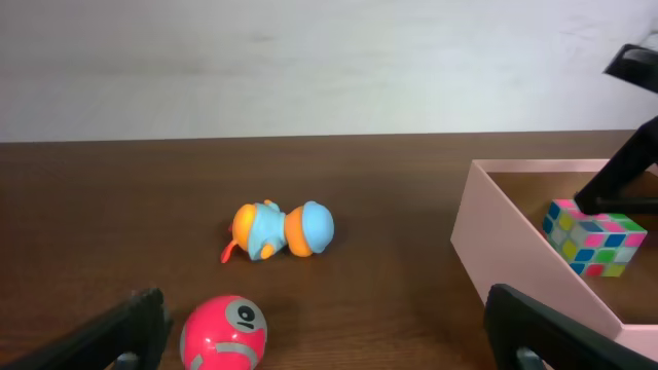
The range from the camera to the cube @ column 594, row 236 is 11.9 inches.
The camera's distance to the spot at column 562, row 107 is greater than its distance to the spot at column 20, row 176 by 6.6 inches.
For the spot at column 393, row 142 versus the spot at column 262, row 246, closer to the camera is the spot at column 262, row 246.
